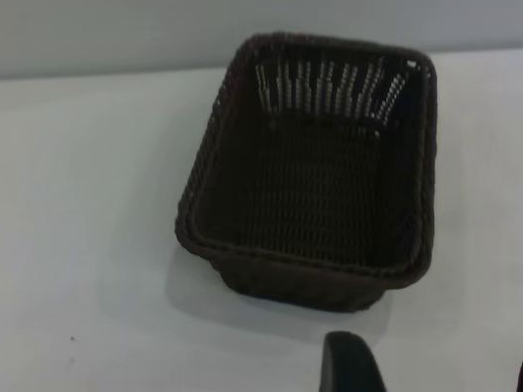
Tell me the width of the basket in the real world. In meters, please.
0.198 meters.
